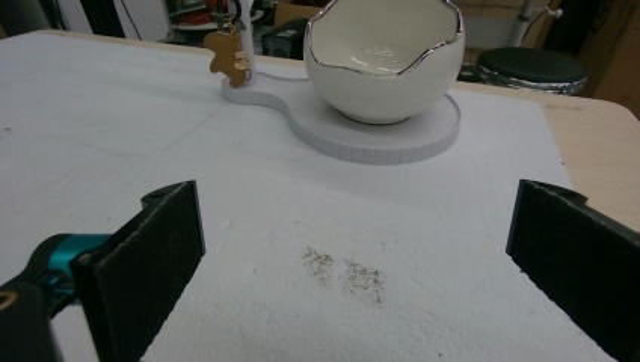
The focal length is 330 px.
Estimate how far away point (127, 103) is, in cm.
35.4
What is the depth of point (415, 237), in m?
0.210
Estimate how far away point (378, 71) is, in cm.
32.5
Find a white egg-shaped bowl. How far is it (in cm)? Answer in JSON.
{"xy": [385, 46], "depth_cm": 32.3}
